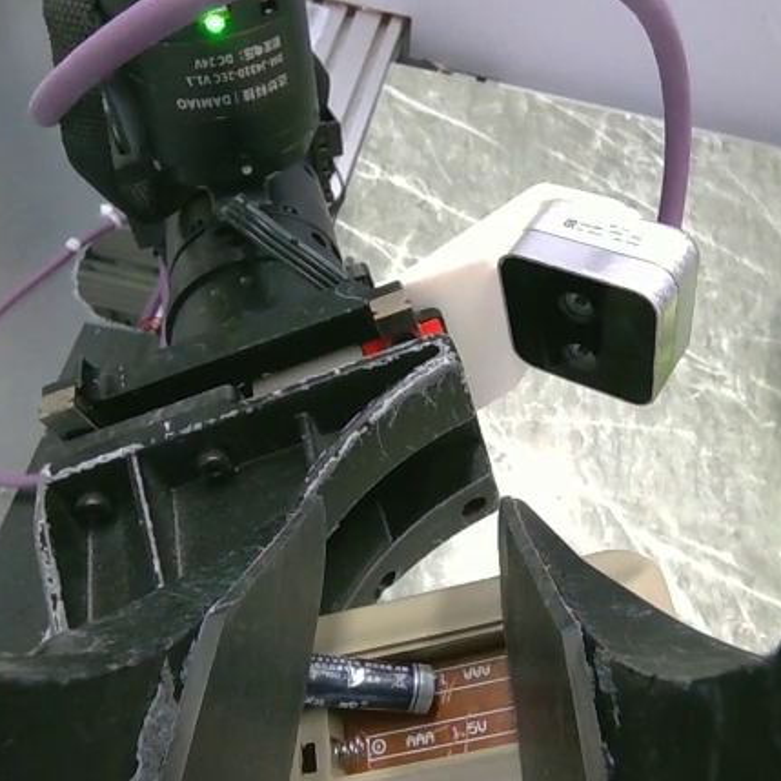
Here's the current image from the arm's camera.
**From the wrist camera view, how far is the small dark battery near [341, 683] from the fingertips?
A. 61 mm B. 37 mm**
B

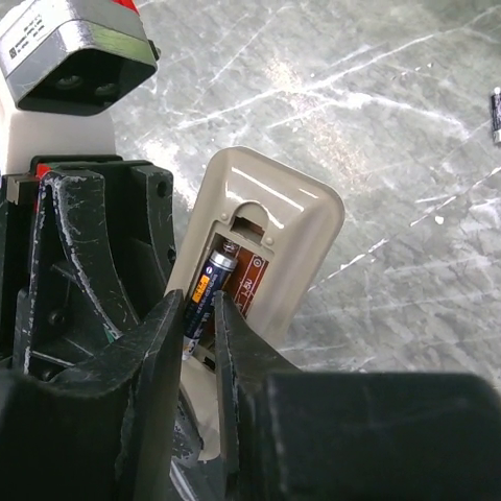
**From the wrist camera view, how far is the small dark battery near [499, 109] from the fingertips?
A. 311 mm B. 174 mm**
A

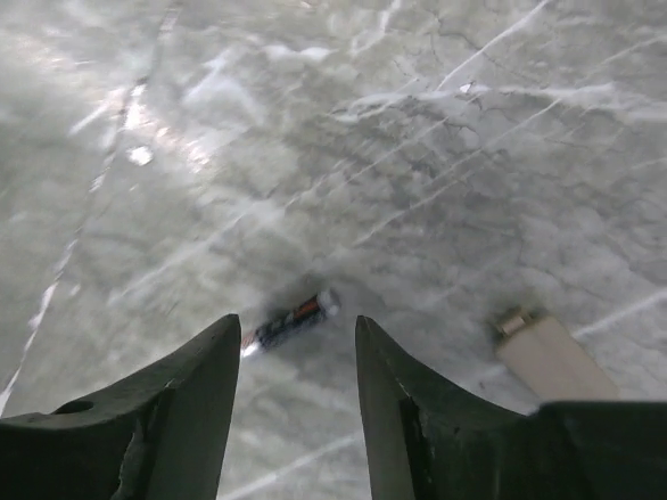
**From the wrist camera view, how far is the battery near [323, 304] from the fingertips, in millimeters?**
19 mm

